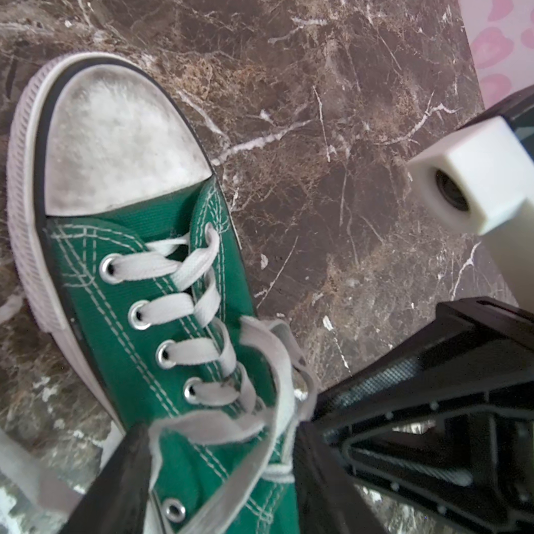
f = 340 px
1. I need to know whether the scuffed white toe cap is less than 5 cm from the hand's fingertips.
Nope.
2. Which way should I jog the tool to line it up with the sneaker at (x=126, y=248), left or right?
Left, I think.
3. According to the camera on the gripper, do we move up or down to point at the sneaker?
Direction: up.
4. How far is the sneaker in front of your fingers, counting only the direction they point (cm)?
It's 4.2 cm.
